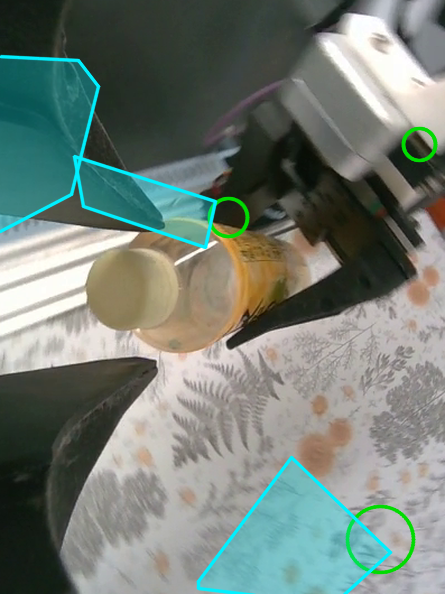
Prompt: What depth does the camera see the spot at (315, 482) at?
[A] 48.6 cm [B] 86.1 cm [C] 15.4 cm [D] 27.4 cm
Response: A

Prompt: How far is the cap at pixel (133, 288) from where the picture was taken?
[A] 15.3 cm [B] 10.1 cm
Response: A

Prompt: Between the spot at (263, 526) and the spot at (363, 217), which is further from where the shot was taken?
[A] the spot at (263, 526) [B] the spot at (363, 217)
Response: A

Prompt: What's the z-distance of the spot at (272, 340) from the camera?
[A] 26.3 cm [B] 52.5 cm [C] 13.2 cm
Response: B

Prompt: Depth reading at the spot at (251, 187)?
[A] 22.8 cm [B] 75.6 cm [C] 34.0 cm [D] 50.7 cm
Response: A

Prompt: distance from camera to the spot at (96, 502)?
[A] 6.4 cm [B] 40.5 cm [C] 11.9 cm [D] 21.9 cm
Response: B

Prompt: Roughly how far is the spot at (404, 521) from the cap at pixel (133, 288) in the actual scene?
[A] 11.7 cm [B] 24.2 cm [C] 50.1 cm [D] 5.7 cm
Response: C

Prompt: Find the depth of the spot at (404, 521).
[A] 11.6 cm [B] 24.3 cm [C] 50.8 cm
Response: C

